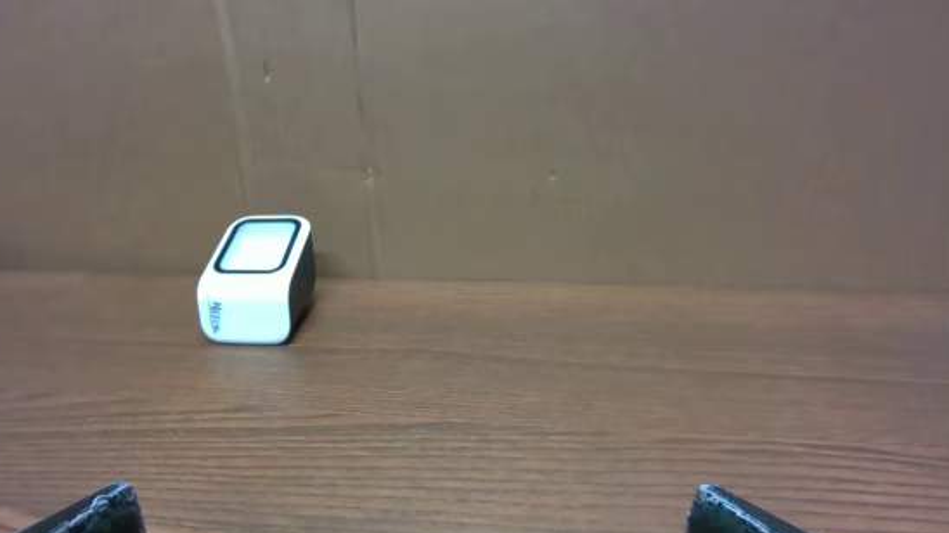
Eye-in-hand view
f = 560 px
gripper opening for the small white scanner at pixel [255, 286] (centimetres) = 11.0
depth at the small white scanner at pixel [255, 286] (centimetres) = 51.0
